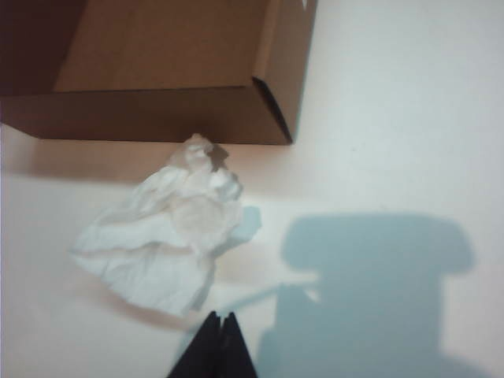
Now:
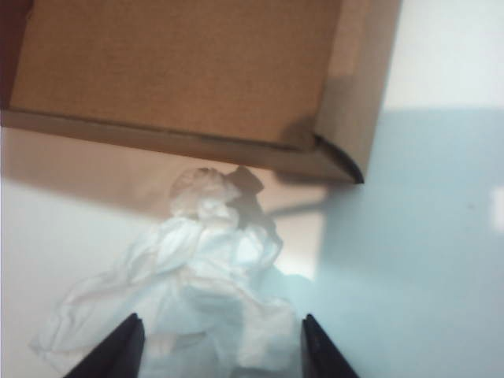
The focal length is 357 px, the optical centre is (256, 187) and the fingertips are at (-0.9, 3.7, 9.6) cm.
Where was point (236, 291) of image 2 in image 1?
[207, 200]
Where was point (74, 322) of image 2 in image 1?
[99, 236]
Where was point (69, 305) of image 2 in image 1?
[96, 226]
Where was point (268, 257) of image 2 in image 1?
[231, 191]
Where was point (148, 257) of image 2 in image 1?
[151, 193]
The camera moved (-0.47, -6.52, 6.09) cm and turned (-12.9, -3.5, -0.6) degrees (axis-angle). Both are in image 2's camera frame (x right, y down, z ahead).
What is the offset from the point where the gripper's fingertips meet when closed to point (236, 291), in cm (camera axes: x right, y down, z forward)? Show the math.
In image 1: (207, 200)
Lens distortion: small
Corrected for the turn = (207, 200) rotated by (12.9, 3.5, 0.6) degrees = (229, 119)
Shift in y = 119 - 291 = -172 px
Pixels from centre = 119 - 187 = -68 px
Depth = (focal length * move down - pixels from centre * move ahead) / shift = (357 * (-6.52) - (-68) * 6.09) / (-172) = (-2327.64 - (-414.12)) / (-172) = -1913.52 / (-172) = 11.1 cm
Right of the camera = (x - centre x) * depth / focal length = (236 - 256) * 11.1 / 357 = -0.6 cm
Down from the camera = (y - centre y) * depth / focal length = (291 - 187) * 11.1 / 357 = 3.2 cm
Offset = (right, down, depth) - fingertips = (-0.6, 3.2, 11.1) - (-0.9, 3.7, 9.6) = (0.3, -0.5, 1.5) cm
Would the fingertips close on that exact spot? no
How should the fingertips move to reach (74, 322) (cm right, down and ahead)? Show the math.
In image 1: (99, 236)
Lens distortion: small
Corrected for the turn = (99, 236) rotated by (12.9, 3.5, 0.6) degrees = (125, 154)
Shift in y = 154 - 322 = -168 px
Pixels from centre = 154 - 187 = -33 px
Depth = (focal length * move down - pixels from centre * move ahead) / shift = (357 * (-6.52) - (-33) * 6.09) / (-168) = (-2327.64 - (-200.97)) / (-168) = -2126.67 / (-168) = 12.7 cm
Right of the camera = (x - centre x) * depth / focal length = (74 - 256) * 12.7 / 357 = -6.5 cm
Down from the camera = (y - centre y) * depth / focal length = (322 - 187) * 12.7 / 357 = 4.8 cm
Offset = (right, down, depth) - fingertips = (-6.5, 4.8, 12.7) - (-0.9, 3.7, 9.6) = (-5.6, 1.1, 3.1) cm
Would the fingertips close on that exact spot? no
